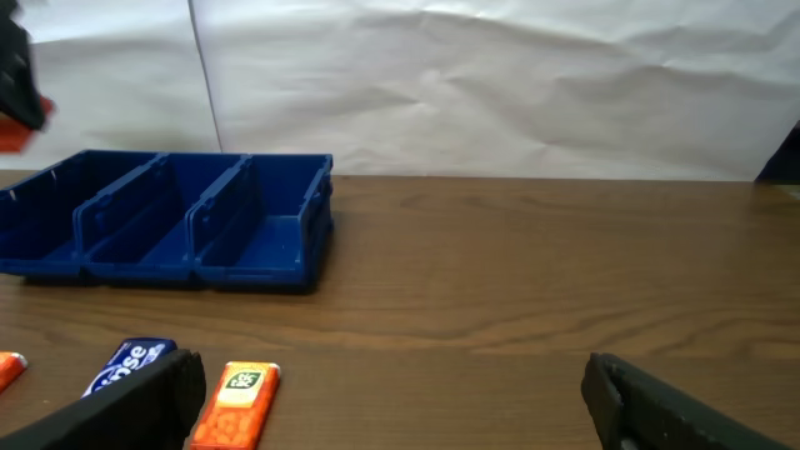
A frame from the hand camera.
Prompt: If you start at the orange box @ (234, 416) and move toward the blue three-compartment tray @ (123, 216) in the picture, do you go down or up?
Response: up

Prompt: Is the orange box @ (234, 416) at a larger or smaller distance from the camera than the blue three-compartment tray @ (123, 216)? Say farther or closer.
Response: closer

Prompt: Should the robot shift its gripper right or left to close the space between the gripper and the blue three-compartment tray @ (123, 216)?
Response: left

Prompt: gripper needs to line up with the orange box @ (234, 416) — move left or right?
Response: left

